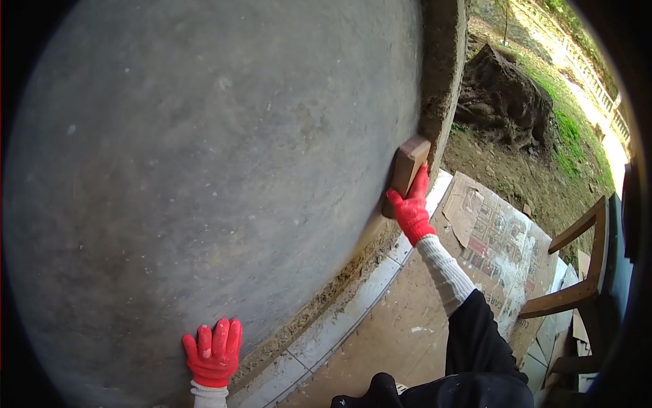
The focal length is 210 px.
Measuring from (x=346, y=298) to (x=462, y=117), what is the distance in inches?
38.61

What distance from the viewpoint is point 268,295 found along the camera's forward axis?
1.007 ft

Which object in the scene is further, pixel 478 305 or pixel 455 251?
pixel 455 251

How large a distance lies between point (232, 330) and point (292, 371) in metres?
0.352

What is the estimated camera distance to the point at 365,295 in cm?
53.4

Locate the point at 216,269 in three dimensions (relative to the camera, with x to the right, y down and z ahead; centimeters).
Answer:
(-10.7, 6.0, 19.0)

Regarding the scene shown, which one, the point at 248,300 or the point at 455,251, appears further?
the point at 455,251

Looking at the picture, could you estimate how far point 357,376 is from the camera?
0.416 m

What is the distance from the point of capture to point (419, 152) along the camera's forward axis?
1.152 feet

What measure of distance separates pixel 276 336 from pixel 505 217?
82.3 centimetres

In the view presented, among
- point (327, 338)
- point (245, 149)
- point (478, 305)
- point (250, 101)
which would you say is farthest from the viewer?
point (327, 338)

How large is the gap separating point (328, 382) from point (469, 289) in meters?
0.428

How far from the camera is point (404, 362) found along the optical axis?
0.407 m

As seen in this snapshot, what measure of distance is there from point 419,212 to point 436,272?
0.122m

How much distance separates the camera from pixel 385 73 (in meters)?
0.207

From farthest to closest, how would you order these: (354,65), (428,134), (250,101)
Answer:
(428,134) > (354,65) > (250,101)

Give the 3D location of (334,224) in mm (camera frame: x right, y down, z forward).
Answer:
(22, 22, 332)

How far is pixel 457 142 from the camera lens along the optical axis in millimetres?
785

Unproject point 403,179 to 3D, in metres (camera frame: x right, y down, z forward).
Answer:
(0.161, -0.060, 0.381)

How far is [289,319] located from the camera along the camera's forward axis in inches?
17.96

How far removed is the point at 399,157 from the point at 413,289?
36.4cm

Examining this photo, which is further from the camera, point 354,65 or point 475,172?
point 475,172

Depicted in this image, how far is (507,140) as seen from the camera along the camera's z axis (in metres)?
0.709
